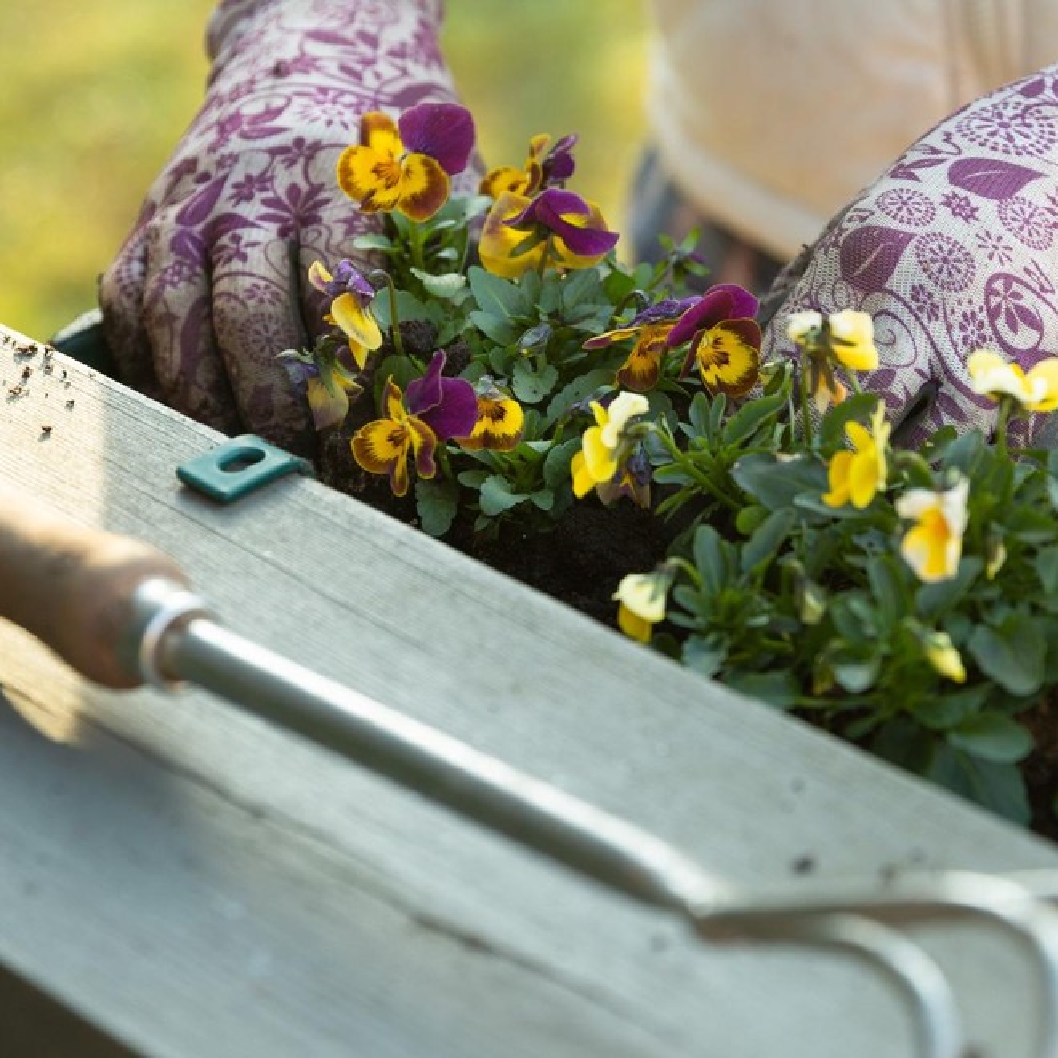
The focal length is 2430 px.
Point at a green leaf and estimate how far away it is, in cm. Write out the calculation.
Position in the image: (983, 783)
Edges: (933, 757), (1029, 807)
Apparent size = √((1029 − 933)² + (807 − 757)²) = 108 px
Actual size ≈ 2.8 cm
Distance = focal length × actual size ÷ apparent size = 2430 × 2.8 ÷ 108 = 63.0 cm
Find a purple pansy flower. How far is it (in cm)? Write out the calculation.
Position in the image: (561, 225)
Edges: (526, 205), (616, 244)
Apparent size = √((616 − 526)² + (244 − 205)²) = 98 px
Actual size ≈ 3.1 cm
Distance = focal length × actual size ÷ apparent size = 2430 × 3.1 ÷ 98 = 76.9 cm
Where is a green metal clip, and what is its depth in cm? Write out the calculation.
Position in the image: (239, 468)
Edges: (177, 476), (306, 460)
Apparent size = √((306 − 177)² + (476 − 460)²) = 130 px
Actual size ≈ 3.7 cm
Distance = focal length × actual size ÷ apparent size = 2430 × 3.7 ÷ 130 = 69.2 cm
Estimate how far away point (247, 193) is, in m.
0.815
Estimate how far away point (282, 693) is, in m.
0.564
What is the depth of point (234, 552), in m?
0.660
